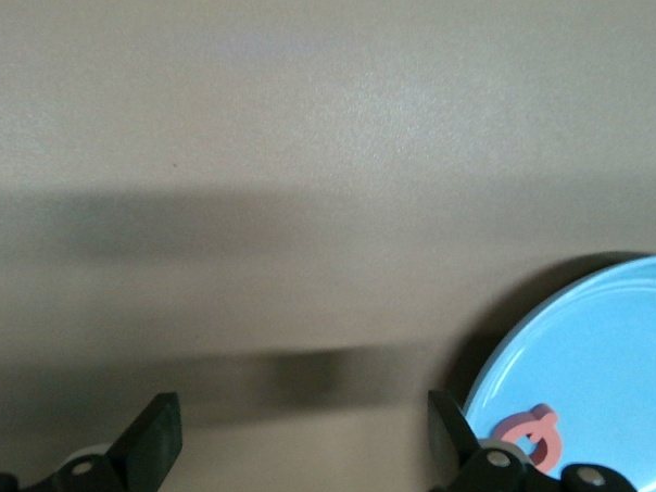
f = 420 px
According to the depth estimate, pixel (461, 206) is 19 cm from the camera.
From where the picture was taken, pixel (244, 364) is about 19 cm away.
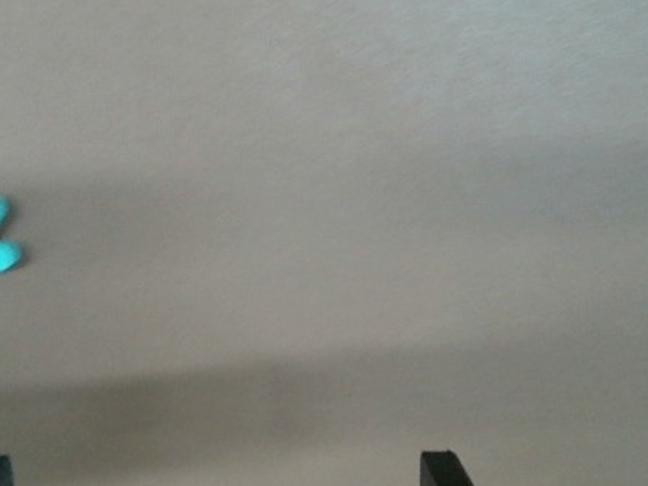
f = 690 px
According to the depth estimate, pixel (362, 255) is 25 cm from the camera.
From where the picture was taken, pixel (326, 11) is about 23 cm away.
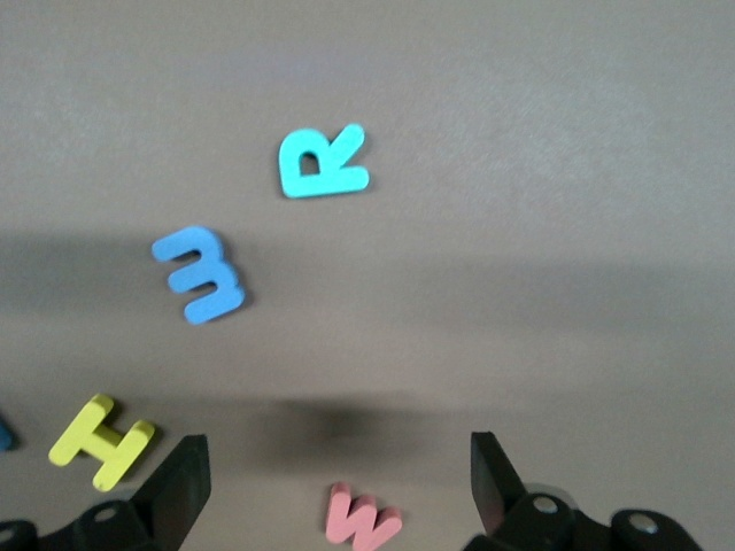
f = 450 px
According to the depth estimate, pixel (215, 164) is 18 cm from the camera.
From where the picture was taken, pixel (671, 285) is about 20 cm away.
